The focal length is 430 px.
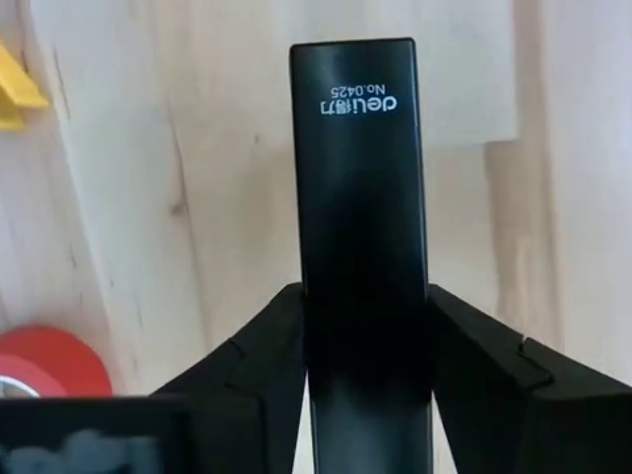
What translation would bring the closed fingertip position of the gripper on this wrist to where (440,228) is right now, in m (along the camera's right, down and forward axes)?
(0.035, -0.022, 0.063)

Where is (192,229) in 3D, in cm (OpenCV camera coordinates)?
(-5.1, -0.3, 18.0)

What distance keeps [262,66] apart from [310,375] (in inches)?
4.62

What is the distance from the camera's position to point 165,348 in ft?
0.629

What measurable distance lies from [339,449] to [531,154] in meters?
0.129

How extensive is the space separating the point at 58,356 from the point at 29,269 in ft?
0.130

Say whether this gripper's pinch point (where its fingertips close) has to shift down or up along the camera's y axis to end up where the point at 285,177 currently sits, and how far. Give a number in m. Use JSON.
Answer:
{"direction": "up", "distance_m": 0.042}

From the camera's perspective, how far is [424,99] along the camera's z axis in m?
0.162

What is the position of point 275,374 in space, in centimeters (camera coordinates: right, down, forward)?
(-0.6, 2.1, 6.7)

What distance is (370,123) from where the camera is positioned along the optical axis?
3.74 inches

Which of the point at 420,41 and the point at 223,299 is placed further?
the point at 223,299

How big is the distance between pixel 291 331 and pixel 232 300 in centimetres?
11.0

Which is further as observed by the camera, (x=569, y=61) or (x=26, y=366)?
(x=26, y=366)

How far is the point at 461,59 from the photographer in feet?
0.516

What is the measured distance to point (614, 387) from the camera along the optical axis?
0.200 ft

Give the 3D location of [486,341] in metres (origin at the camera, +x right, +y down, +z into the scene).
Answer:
(0.030, 0.018, 0.074)

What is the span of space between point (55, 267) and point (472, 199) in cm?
17.7

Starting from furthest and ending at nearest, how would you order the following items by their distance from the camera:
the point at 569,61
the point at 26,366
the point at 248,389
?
1. the point at 26,366
2. the point at 569,61
3. the point at 248,389

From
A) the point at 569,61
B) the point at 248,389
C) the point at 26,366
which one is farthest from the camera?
the point at 26,366

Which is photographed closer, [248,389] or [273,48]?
[248,389]

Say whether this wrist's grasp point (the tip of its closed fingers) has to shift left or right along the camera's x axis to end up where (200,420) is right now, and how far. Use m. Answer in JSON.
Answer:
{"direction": "left", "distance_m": 0.024}

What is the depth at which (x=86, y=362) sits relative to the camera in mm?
190

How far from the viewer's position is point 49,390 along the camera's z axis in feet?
0.574

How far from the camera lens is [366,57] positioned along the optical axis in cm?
9.4

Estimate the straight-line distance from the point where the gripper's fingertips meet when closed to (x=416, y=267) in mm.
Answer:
18

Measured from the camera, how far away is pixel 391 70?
9.4cm
